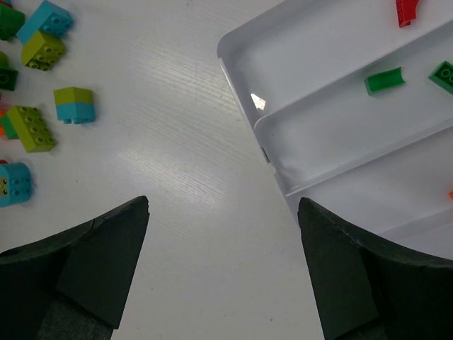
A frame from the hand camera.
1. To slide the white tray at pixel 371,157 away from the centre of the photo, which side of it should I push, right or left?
left
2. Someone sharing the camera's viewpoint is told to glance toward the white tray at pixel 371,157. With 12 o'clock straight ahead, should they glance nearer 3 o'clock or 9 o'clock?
3 o'clock
